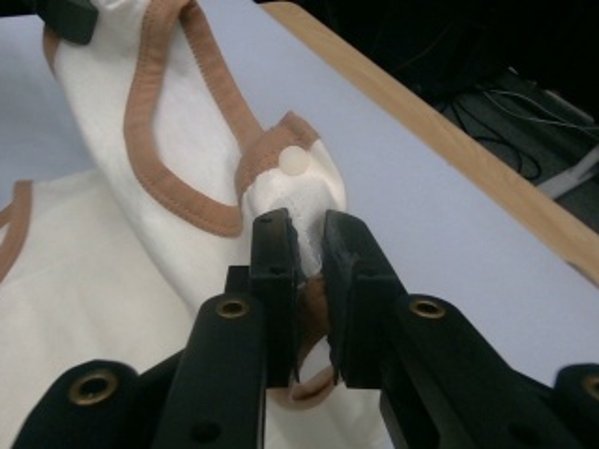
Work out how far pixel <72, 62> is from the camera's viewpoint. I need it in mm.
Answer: Roughly 166 millimeters.
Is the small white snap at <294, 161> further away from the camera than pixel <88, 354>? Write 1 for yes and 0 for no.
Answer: 0
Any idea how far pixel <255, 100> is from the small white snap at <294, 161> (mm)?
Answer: Roughly 329 millimeters.
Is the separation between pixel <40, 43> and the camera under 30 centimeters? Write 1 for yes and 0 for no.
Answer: 0
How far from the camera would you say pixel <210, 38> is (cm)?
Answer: Roughly 17.1 centimeters.
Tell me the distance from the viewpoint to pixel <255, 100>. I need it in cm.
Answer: Roughly 42.5 centimeters.
